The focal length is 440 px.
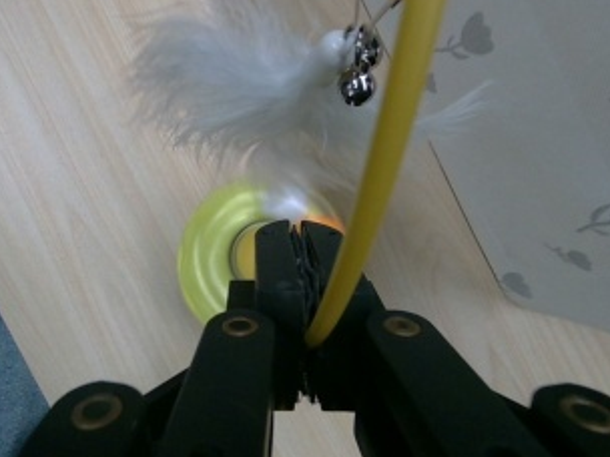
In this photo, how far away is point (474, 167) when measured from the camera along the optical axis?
0.823ft

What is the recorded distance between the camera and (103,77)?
0.25 metres

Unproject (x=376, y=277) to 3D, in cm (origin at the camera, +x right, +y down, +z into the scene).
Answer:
(4.3, 3.1, 27.9)

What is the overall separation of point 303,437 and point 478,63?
22.8 cm

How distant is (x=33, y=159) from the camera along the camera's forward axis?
0.24 m

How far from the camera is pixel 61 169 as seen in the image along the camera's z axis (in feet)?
0.80

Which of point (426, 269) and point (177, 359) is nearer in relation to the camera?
point (177, 359)

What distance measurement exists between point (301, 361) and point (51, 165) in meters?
0.23

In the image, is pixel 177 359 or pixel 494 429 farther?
pixel 177 359

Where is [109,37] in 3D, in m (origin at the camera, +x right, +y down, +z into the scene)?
(-0.118, -0.116, 0.250)

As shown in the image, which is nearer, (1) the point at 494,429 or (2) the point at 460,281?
(1) the point at 494,429

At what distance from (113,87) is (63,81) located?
0.03 m

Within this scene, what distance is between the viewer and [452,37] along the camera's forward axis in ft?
0.71

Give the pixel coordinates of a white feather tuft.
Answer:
(233,81)

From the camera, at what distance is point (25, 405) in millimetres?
249

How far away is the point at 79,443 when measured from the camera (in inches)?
1.90

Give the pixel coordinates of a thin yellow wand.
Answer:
(390, 131)

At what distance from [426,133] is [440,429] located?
0.791 feet

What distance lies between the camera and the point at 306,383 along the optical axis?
8.6 cm
